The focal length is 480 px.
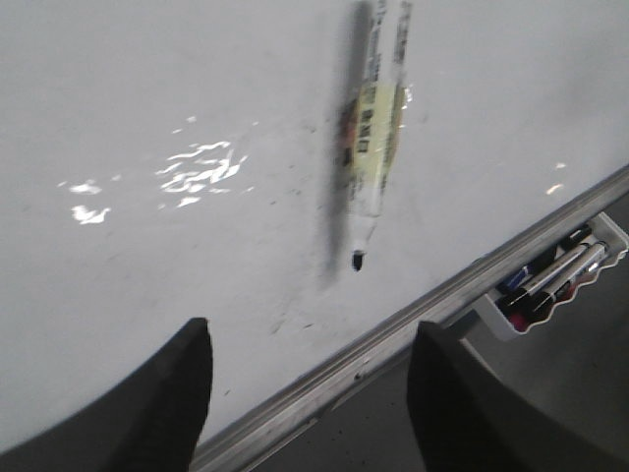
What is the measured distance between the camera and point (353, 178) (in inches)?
8.62

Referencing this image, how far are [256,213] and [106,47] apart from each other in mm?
84

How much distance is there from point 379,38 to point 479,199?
0.394ft

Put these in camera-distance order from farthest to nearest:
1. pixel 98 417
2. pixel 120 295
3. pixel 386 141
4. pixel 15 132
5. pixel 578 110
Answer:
1. pixel 578 110
2. pixel 386 141
3. pixel 120 295
4. pixel 15 132
5. pixel 98 417

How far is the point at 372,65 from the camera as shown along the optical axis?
0.213 m

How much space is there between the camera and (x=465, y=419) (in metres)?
0.080

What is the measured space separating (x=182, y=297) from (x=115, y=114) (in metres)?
0.075

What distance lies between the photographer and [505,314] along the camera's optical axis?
1.533 ft

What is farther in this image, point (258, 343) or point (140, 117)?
point (258, 343)

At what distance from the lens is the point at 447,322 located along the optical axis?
276 mm

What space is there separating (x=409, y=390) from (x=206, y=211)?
11.6cm

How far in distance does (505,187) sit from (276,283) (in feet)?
0.532

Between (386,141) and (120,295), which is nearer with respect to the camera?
(120,295)

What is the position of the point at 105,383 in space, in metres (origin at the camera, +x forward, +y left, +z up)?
(0.184, 0.079, -0.063)

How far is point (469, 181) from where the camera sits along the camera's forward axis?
280mm

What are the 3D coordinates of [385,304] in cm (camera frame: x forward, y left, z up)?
(25.6, -3.7, -4.6)

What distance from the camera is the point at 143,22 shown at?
17.9 cm

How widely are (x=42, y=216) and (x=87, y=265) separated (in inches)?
0.90

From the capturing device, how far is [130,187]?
0.597ft

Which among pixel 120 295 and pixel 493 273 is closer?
pixel 120 295

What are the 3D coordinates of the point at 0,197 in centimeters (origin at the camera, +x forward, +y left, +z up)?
(16.1, 10.4, 0.6)

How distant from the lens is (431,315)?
26.9 cm

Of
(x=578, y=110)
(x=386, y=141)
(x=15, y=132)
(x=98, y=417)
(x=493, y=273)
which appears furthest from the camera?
(x=578, y=110)
